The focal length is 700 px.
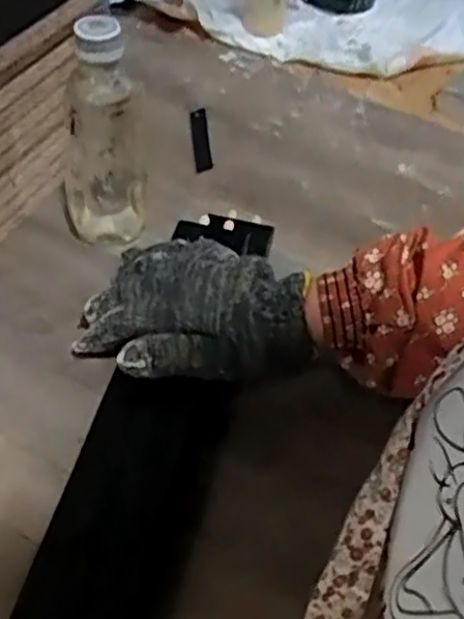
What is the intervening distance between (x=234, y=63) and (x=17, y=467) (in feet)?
1.620

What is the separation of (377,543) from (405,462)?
3.2 centimetres

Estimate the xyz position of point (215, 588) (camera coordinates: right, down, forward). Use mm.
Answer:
(-9, 153, 375)

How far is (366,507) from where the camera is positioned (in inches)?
10.54

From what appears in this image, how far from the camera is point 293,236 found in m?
0.575

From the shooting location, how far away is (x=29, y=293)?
528 mm

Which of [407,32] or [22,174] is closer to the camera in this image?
[22,174]

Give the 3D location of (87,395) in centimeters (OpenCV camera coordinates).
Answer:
(-9.6, 5.7, 45.8)

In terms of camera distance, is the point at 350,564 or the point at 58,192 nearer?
the point at 350,564

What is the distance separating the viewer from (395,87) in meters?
0.741

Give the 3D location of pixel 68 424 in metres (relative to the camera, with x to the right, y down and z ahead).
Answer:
(-0.105, 0.074, 0.443)

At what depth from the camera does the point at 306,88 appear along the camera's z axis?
728mm

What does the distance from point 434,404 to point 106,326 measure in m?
0.245

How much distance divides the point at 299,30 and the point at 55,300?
0.448 meters

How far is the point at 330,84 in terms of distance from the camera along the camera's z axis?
731 millimetres

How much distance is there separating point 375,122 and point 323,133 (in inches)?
2.13

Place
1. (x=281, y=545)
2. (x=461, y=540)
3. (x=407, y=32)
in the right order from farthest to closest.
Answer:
(x=407, y=32) > (x=281, y=545) > (x=461, y=540)

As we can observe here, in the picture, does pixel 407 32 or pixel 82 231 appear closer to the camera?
pixel 82 231

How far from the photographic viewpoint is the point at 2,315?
0.510 meters

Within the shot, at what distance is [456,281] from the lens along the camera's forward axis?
0.429 meters

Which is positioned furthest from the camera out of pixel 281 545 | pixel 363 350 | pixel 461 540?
pixel 363 350

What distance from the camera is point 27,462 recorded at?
42.1 centimetres

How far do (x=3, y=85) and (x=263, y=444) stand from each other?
290mm
